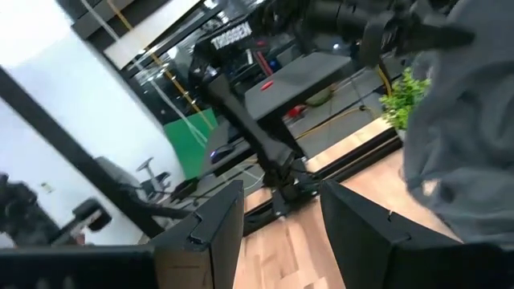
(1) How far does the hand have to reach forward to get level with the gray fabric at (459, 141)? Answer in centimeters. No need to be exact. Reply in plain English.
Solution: Estimated 24 centimetres.
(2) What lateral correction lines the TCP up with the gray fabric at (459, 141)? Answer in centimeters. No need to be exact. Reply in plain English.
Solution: 26 centimetres right, approximately.
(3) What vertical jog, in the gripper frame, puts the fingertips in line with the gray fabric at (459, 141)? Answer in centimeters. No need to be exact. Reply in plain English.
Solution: It's 6 centimetres down in the gripper's frame.
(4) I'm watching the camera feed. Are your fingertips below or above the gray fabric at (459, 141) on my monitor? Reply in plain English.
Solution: The fingertips appear below the gray fabric at (459, 141) in the photo.
